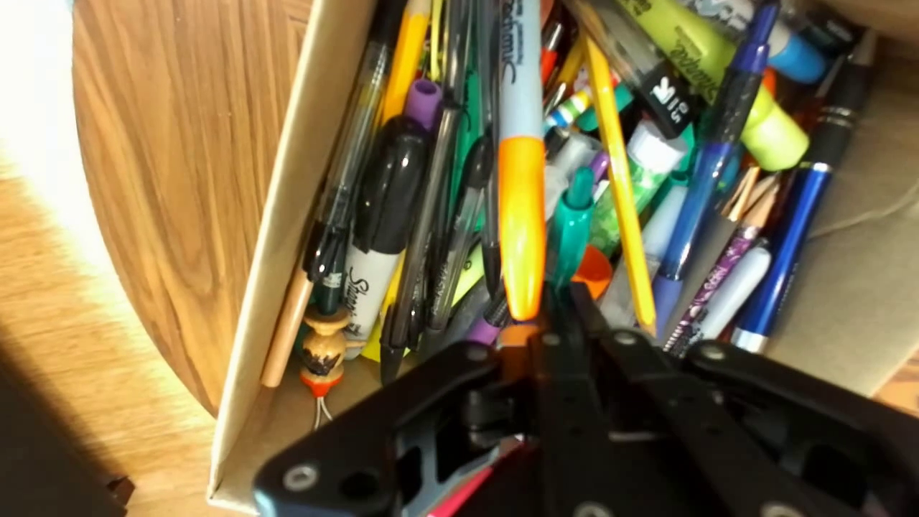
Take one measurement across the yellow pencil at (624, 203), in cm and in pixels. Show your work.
Actual span: about 10.6 cm
Edge pixels: (592, 37), (650, 333)
Span in the image = sqrt((650 - 592)^2 + (333 - 37)^2) = 302 px
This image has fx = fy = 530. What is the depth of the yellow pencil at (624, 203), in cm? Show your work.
Distance from the camera = focal length * actual span / span in the image = 530 * 10.6 / 302 = 18.6 cm
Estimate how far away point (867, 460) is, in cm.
9.4
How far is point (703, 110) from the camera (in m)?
0.184
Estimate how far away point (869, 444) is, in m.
0.093
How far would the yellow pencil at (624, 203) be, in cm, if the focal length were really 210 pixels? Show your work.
Distance from the camera = focal length * actual span / span in the image = 210 * 10.6 / 302 = 7.4 cm
